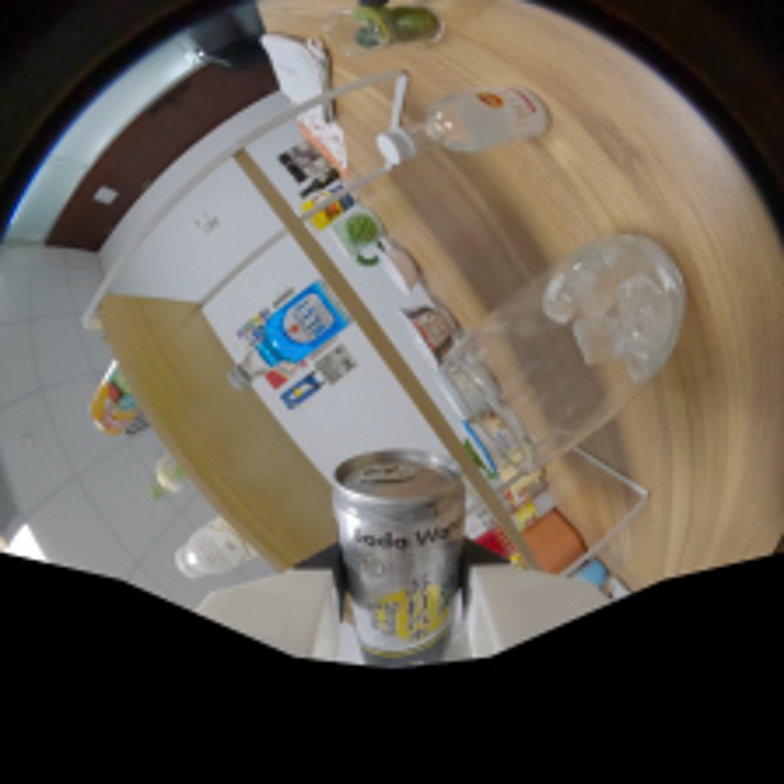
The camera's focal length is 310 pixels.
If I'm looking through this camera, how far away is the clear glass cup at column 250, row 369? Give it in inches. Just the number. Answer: 8.1
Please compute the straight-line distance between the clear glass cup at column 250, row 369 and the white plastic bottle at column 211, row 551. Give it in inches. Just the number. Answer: 6.9
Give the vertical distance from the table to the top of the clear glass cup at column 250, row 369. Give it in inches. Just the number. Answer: 10.1
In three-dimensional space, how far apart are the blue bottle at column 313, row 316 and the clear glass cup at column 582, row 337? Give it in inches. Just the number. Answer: 6.0
